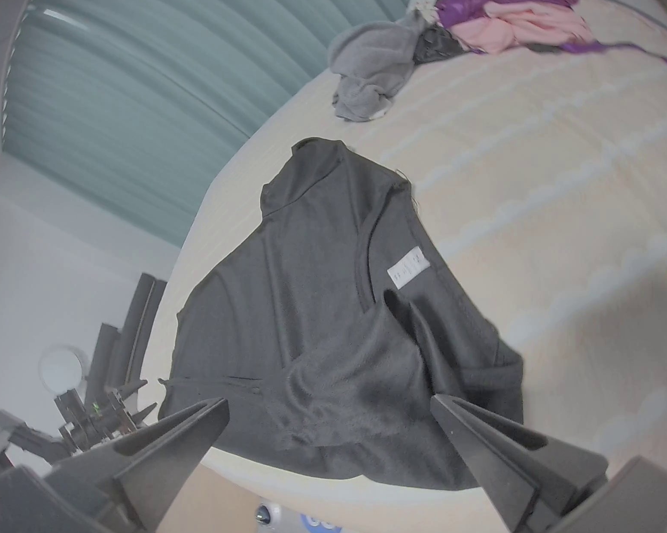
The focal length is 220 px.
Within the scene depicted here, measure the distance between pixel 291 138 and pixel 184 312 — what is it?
0.532 metres

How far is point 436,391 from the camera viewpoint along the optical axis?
109mm

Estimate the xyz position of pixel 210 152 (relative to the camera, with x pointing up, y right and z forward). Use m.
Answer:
(0.907, -0.941, 1.503)

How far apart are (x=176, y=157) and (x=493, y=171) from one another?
2.080 metres

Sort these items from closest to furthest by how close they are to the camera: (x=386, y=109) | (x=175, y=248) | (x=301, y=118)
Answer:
(x=386, y=109) < (x=301, y=118) < (x=175, y=248)

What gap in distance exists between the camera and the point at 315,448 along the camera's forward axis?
136 millimetres

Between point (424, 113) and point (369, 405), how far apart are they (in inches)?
12.87

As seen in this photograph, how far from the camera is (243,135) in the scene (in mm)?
1439

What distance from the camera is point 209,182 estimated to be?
1.717 metres

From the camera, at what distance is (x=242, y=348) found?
0.852 feet

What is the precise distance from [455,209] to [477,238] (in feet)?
0.111

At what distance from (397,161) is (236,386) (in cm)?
32.5

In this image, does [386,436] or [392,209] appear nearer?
[386,436]

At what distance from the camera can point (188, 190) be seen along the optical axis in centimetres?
174.9

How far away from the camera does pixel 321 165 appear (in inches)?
12.48

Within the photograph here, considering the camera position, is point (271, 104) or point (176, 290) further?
point (271, 104)

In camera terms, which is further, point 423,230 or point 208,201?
point 208,201

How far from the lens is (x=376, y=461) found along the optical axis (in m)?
0.107

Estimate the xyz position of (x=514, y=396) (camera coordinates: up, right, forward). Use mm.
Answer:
(-66, 99, 87)

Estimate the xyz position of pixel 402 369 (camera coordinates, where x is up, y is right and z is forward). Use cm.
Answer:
(-6.1, 4.2, 12.3)

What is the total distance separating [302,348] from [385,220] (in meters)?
0.142

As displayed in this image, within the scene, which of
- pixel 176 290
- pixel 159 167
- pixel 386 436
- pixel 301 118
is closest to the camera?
pixel 386 436

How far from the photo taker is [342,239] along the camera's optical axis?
23.1 cm
